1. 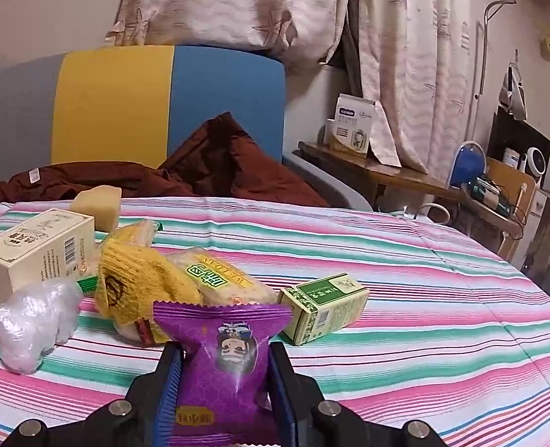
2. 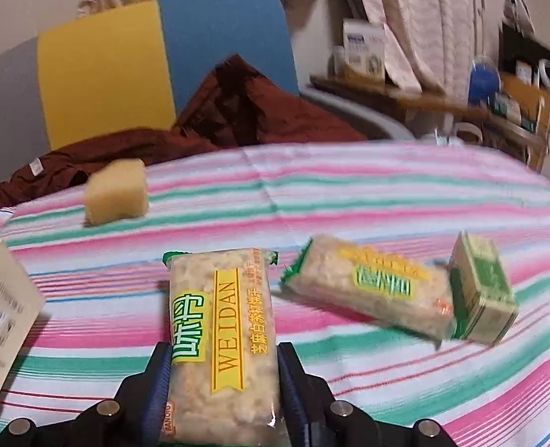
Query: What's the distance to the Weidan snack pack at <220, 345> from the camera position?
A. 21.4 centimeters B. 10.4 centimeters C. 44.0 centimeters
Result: B
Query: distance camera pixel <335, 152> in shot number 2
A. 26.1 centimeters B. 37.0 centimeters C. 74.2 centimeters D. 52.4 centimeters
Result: B
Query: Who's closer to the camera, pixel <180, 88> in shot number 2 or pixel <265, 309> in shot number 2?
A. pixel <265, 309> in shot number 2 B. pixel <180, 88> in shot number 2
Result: A
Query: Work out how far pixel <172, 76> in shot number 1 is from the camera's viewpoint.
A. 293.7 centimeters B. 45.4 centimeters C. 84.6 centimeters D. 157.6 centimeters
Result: C
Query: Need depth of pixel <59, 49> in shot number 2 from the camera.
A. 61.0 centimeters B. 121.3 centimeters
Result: A
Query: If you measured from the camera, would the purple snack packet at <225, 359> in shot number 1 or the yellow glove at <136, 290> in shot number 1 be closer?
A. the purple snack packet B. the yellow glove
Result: A
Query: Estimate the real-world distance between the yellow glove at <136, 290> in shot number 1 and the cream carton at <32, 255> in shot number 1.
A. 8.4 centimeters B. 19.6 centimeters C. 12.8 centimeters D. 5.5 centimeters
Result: A
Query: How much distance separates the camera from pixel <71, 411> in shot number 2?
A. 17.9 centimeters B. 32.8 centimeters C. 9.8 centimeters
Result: C
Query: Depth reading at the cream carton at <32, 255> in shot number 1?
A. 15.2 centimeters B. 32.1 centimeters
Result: A
